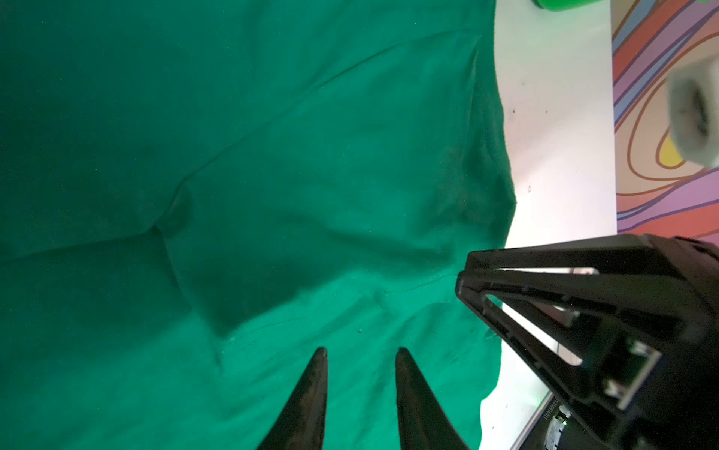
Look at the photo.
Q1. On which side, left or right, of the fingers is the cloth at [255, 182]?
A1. In this image, the cloth sits on the gripper's left.

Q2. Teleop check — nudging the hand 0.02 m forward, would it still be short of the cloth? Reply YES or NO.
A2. YES

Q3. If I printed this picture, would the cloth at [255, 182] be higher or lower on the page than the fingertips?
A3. The cloth at [255, 182] is higher in the picture.

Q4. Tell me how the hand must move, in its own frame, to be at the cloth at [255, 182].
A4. Measured from the fingertips in the end effector's frame, the cloth at [255, 182] lies 0.047 m left, 0.050 m up and 0.052 m forward.

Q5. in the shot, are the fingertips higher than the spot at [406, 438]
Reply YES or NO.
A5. YES.

